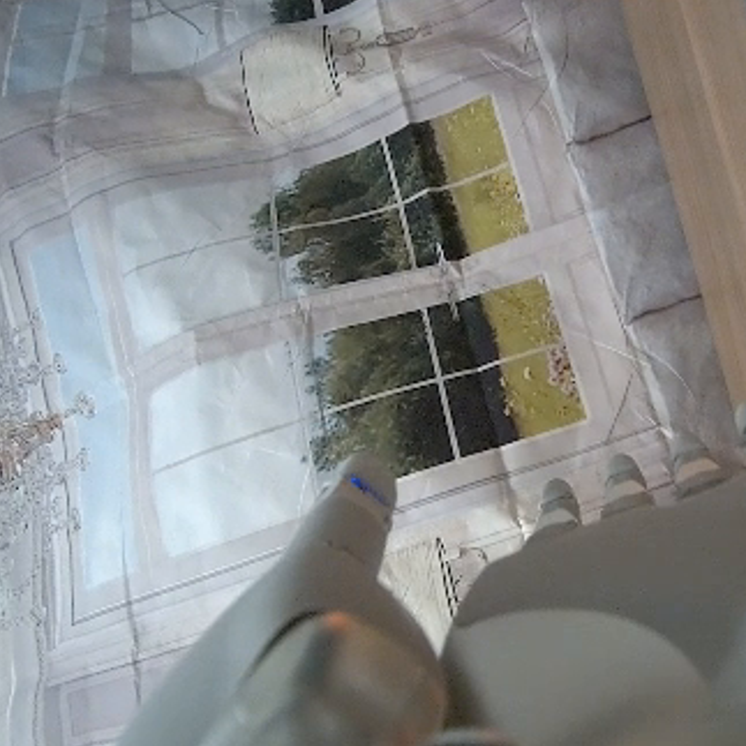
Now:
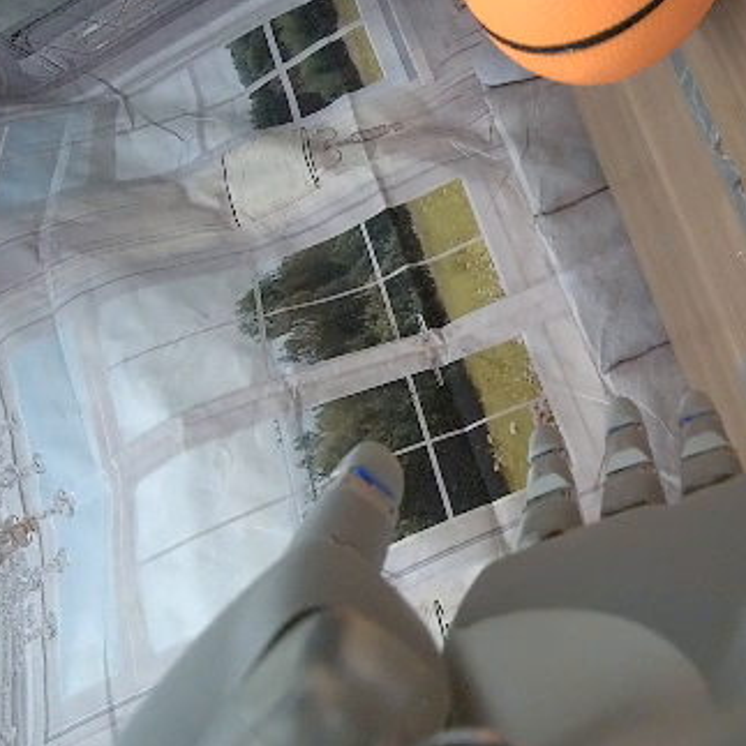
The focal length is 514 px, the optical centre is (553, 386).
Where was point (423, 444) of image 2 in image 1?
[434, 381]
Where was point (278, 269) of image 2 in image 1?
[294, 183]
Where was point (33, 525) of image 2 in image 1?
[56, 422]
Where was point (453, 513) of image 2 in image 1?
[460, 454]
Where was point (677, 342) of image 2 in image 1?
[709, 299]
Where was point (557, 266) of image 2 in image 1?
[587, 203]
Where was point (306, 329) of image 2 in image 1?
[320, 249]
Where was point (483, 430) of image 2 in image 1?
[496, 372]
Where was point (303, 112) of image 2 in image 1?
[327, 7]
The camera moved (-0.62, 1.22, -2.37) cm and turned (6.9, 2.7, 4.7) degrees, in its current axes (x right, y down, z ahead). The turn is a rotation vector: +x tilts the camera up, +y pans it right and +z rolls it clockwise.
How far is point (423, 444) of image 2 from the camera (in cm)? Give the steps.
Same point in image 1: (434, 381)
Lens distortion: small
With the camera's turn undone = (434, 381) rotated by (-6.9, -2.7, -4.7) degrees = (410, 454)
Parallax in x = 410 - 423 = -13 px
Pixels from centre = 410 - 553 = -143 px
Depth = (focal length × move right - pixels from centre × move ahead) / parallax = (514 × (-0.62) - (-143) × (-2.37)) / (-13) = (-318.68 - 338.91) / (-13) = -657.59 / (-13) = 50.6 cm
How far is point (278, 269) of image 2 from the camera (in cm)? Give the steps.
Same point in image 1: (294, 183)
Lens distortion: small, but non-square pixels can throw off triangulation
Depth by eye ≈ 58.6 cm
